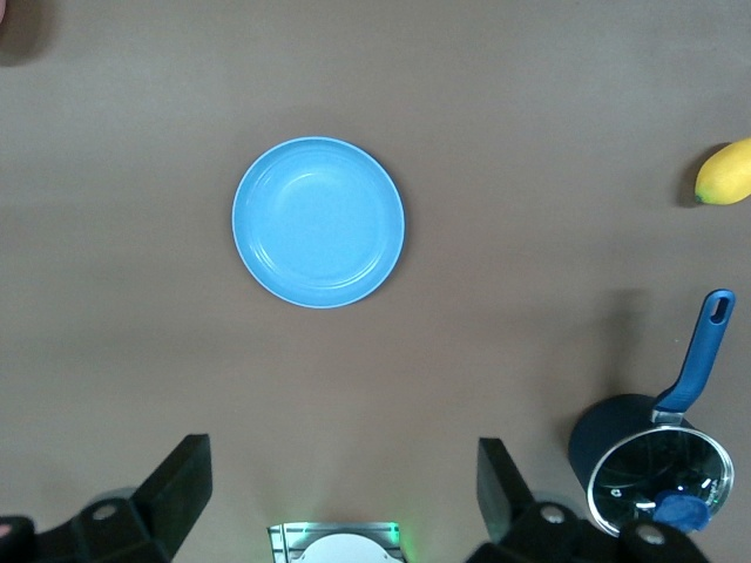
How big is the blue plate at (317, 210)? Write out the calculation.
Real size ≈ 20.1 cm
Edges: (232, 222), (404, 222)
Apparent size = 404 - 232 = 172 px
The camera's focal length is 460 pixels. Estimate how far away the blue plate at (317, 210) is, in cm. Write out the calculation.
Distance from the camera = focal length × real size / apparent size = 460 × 20.1 / 172 = 53.8 cm
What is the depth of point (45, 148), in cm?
52.9
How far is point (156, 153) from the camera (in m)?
0.528
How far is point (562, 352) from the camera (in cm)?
59.1
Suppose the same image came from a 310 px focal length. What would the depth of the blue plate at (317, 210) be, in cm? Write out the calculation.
Distance from the camera = focal length × real size / apparent size = 310 × 20.1 / 172 = 36.2 cm
